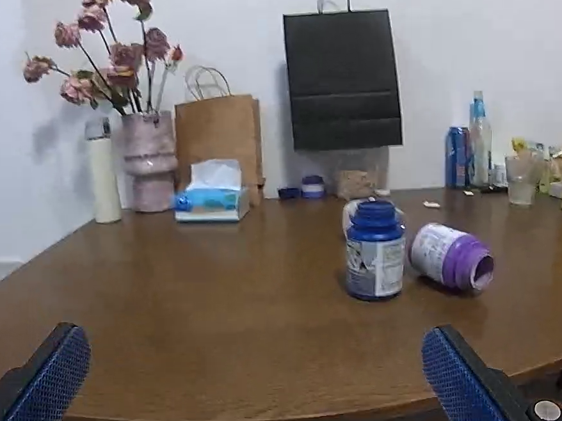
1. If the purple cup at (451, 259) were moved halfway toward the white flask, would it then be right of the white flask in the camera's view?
yes
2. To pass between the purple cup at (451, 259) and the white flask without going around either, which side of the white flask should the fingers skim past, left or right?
right
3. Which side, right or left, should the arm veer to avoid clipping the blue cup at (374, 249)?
left
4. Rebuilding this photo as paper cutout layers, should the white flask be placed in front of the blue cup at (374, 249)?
no
